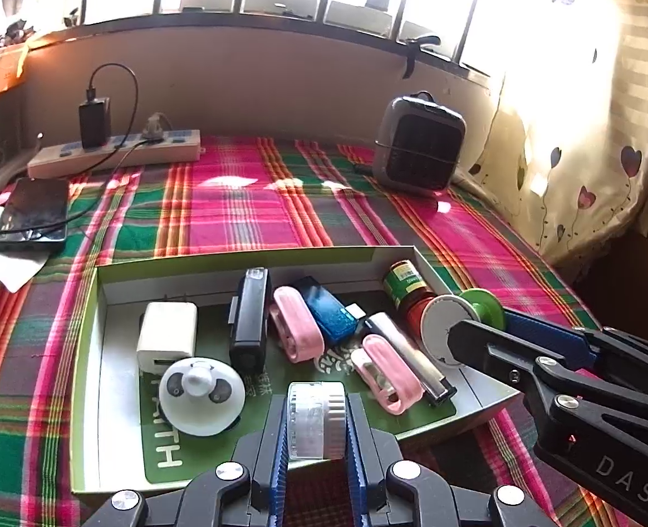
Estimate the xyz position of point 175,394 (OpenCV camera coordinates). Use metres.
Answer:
(-0.074, 0.063, 0.150)

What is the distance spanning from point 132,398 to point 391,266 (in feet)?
0.693

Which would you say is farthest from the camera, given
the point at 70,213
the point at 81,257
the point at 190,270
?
the point at 70,213

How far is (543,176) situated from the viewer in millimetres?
564

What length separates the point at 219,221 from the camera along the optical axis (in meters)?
0.315

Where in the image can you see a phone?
(33, 213)

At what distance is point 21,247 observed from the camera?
20.9cm

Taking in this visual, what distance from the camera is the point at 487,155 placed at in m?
0.638

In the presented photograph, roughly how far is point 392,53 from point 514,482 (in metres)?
0.649

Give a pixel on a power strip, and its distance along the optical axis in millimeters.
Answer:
(113,152), 371 millimeters

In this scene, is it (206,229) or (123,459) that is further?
(206,229)

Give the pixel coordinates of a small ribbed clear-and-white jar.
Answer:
[317,428]

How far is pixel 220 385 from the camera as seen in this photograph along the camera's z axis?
6.16 inches

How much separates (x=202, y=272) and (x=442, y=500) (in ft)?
0.656

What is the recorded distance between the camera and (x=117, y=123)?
49.1 cm

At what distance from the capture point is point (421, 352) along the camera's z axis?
0.717 feet

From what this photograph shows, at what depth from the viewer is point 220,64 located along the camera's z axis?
49.4 cm

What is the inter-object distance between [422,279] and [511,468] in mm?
149

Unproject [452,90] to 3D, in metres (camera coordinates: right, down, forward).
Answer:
(0.258, -0.359, 0.601)

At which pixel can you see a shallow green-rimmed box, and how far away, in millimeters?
(87, 327), 154 millimeters

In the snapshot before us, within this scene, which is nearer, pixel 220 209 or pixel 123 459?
pixel 123 459

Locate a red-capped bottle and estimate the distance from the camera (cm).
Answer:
[406, 286], 24.4 cm

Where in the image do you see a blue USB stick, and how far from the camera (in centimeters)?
(330,313), 22.1 centimeters
